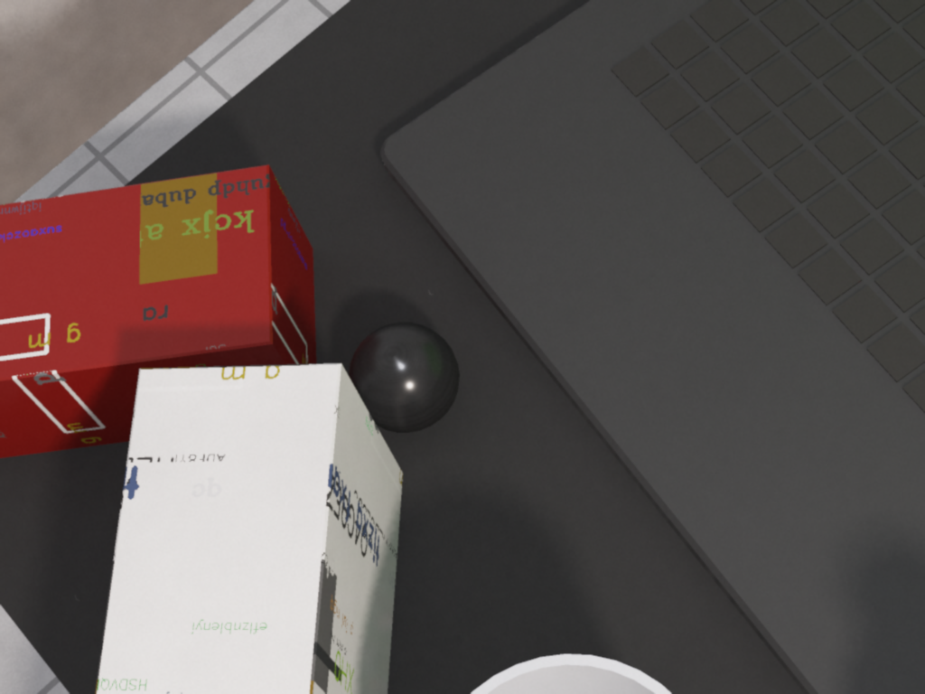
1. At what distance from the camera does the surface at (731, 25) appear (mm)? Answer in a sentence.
In this image, the depth of the surface at (731, 25) is roughly 709 millimeters.
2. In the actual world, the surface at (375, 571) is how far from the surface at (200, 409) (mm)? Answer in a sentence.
Going straight from the surface at (375, 571) to the surface at (200, 409) covers 86 millimeters.
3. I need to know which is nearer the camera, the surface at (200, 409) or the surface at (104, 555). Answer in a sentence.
In the comparison between the surface at (200, 409) and the surface at (104, 555), the closer to the camera is the surface at (200, 409).
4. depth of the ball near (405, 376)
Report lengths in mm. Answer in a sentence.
The image puts the ball near (405, 376) at a depth of 642 millimeters.
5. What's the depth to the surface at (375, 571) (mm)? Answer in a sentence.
In camera coordinates, the surface at (375, 571) has a depth of 620 millimeters.
